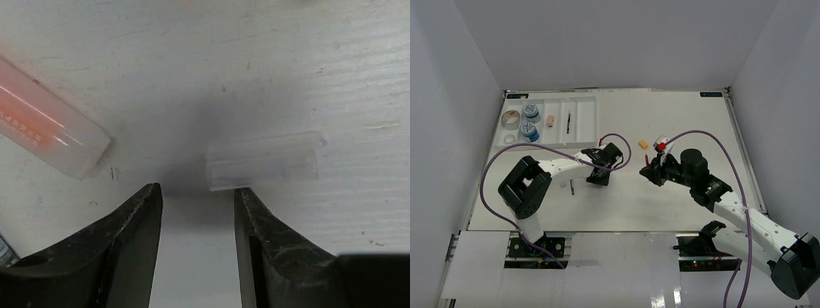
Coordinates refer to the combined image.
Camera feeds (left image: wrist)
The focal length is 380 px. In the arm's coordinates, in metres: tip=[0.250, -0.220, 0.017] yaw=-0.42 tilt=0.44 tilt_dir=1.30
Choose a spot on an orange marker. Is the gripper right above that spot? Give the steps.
Orange marker: pixel (6, 96)
Going straight down, the gripper lands at: (197, 189)
Gap right in the picture ≈ -0.064 m
Gap up in the picture ≈ 0.042 m
Picture right, in the arm's axes = (cos(yaw), sin(yaw)) = (cos(-0.42), sin(-0.42)) = (0.913, -0.408)
Picture up, in the arm's axes = (-sin(yaw), cos(yaw)) = (0.408, 0.913)
Move = gap right * picture right + gap up * picture up = -0.064 * (0.913, -0.408) + 0.042 * (0.408, 0.913) = (-0.041, 0.064) m
Target = tip + move = (0.250, -0.220) + (-0.041, 0.064) = (0.209, -0.156) m
Length of the move = sqrt((-0.041)^2 + 0.064^2) = 0.076 m
Lined up (within 0.02 m)? 0.076 >= 0.02, so no
